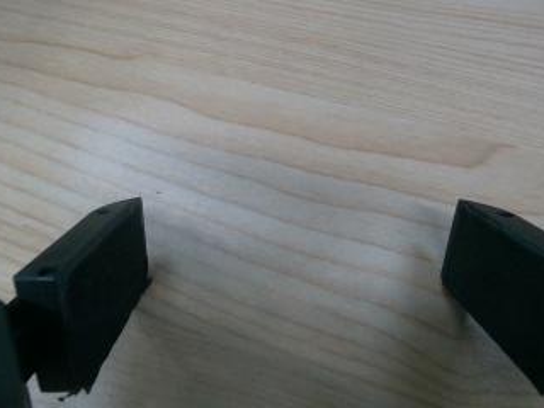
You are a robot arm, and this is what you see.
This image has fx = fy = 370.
i need the depth for pixel <532, 303>
(in cm) A rough figure will do. Return JSON.
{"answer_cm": 7}
i need the depth for pixel <405, 237>
(in cm) A rough figure will do. Return JSON.
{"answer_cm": 11}
i need the depth for pixel <373, 298>
(in cm) A rough figure will do. Return JSON.
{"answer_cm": 10}
i need the depth for pixel <96, 153>
(in cm) A rough figure will do. Return JSON.
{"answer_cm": 12}
i need the depth for pixel <186, 147>
(in cm) A rough figure will do. Return JSON.
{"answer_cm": 12}
i need the depth for pixel <510, 330>
(in cm) A rough figure will do. Return JSON.
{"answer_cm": 7}
How far into the scene is pixel <284, 385>, counting from the camera (cm)? A rough figure will do. Return JSON.
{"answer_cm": 9}
Not the pixel distance, the real one: how far is pixel <405, 237> from pixel <373, 298> (cm)? A rough figure will do. Return JSON.
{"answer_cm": 2}
